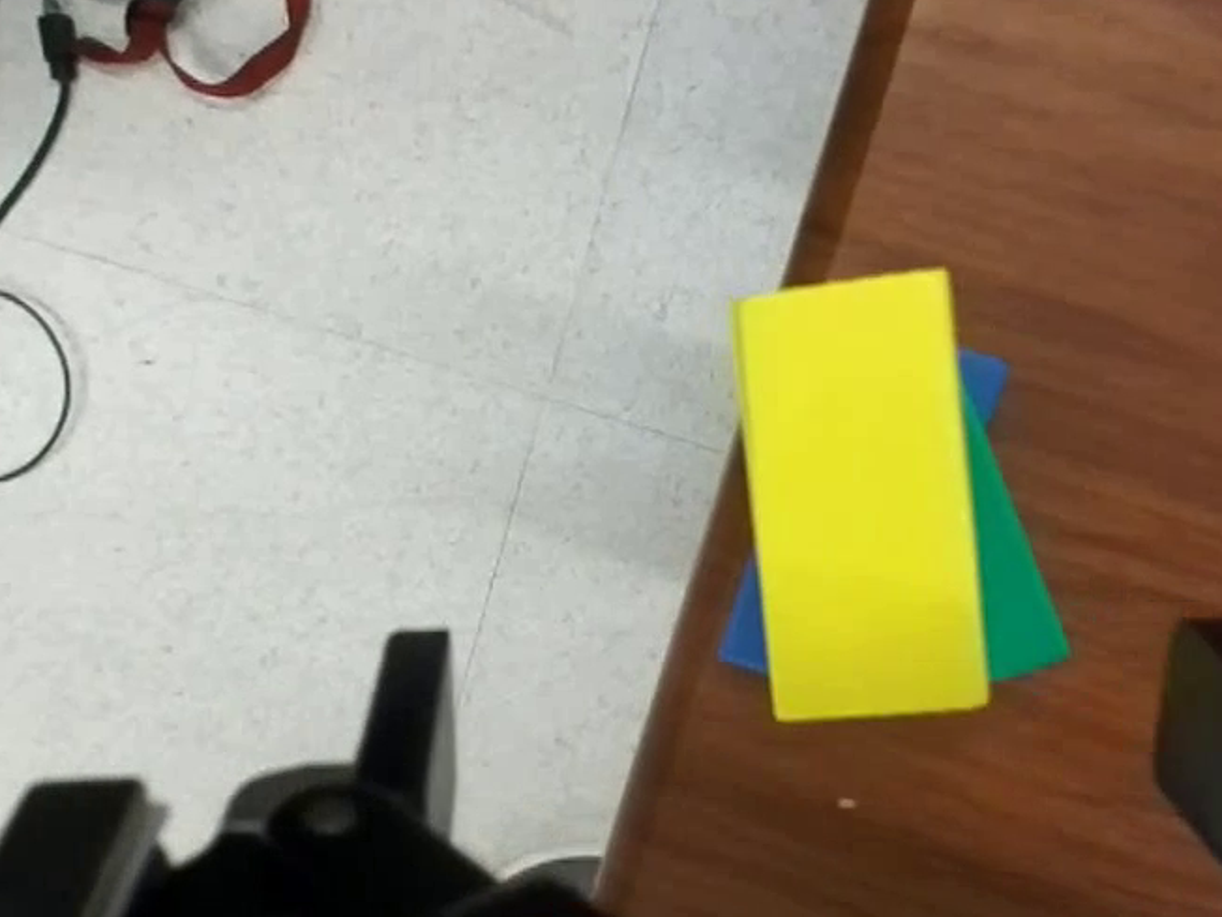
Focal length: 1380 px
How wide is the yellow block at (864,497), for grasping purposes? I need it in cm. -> About 2.9 cm, judging by the image.
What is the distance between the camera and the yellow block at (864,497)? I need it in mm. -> Depth: 185 mm.
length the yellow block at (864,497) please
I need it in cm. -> That's around 5.8 cm.
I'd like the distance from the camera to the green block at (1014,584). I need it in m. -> Approximately 0.196 m.
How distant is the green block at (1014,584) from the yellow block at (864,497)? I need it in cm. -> It comes to 2.9 cm.
